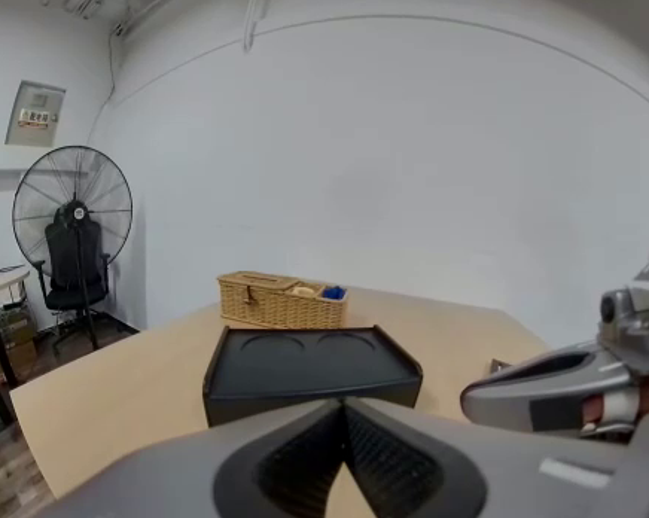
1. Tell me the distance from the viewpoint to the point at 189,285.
127.8 cm
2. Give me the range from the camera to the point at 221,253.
118.0 cm
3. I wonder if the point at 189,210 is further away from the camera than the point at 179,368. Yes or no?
yes
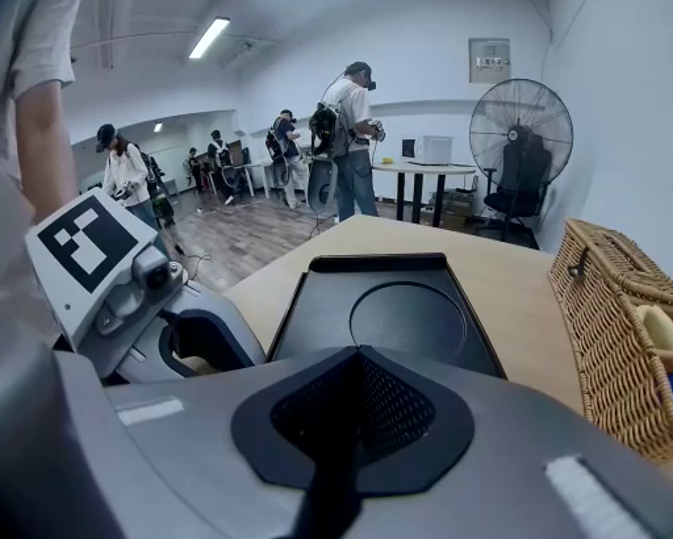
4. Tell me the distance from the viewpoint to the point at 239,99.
345.9 cm
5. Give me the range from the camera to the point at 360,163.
131.1 cm
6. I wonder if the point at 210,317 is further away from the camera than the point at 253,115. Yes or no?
no
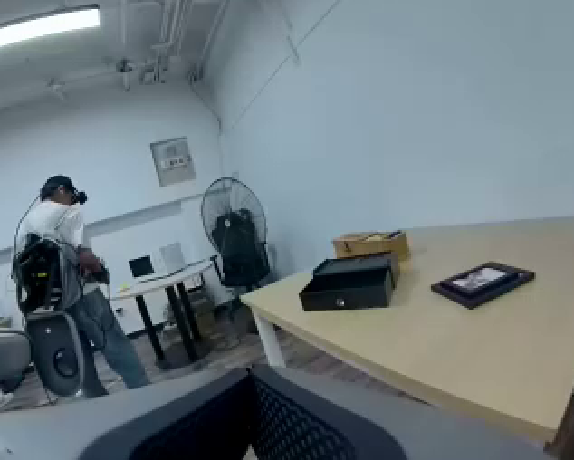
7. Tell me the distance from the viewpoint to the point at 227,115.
297.2 cm
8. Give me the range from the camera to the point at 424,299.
62.9 cm
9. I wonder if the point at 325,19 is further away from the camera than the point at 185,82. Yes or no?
no
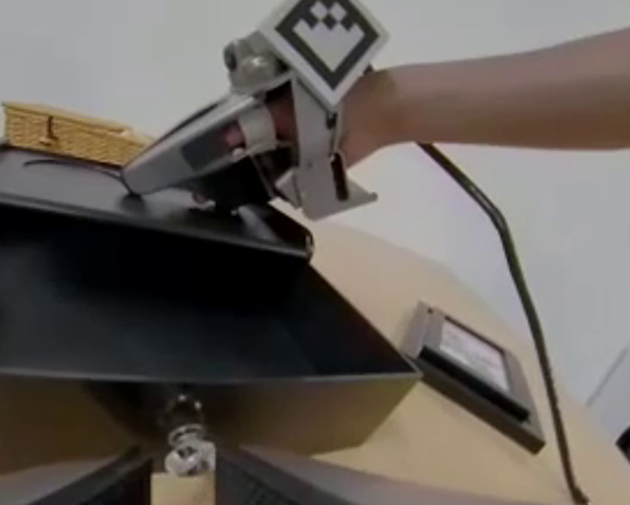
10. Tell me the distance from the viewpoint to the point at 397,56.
88.4 cm
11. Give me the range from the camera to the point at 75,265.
16.9 cm
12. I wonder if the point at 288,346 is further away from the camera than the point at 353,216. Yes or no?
no
